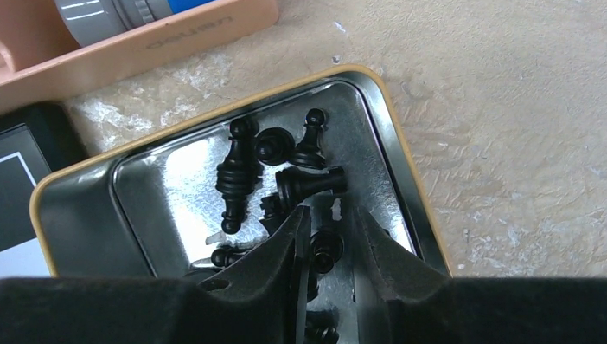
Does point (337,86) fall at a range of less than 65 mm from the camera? no
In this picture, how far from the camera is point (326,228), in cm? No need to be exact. 16
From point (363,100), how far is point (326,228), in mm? 57
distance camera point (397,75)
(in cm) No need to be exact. 16
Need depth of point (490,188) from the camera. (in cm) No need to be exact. 16
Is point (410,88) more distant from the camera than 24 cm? no
